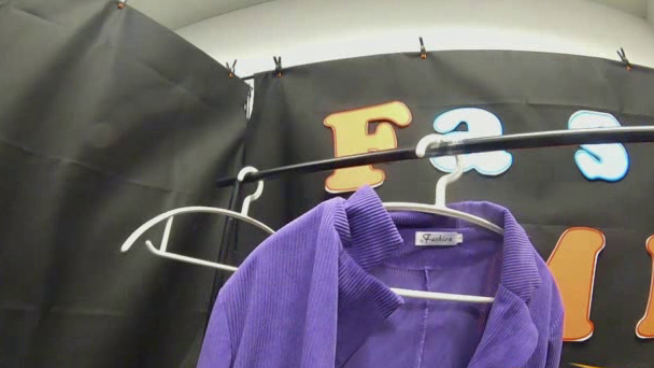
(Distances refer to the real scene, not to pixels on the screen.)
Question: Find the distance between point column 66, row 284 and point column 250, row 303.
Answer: 56.2 cm

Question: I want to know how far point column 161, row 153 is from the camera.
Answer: 86.1 cm

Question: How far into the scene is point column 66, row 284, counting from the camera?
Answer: 54.2 cm

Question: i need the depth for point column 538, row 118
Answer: 86.1 cm

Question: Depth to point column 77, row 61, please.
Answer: 64.1 cm

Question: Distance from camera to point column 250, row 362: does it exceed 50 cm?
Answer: no

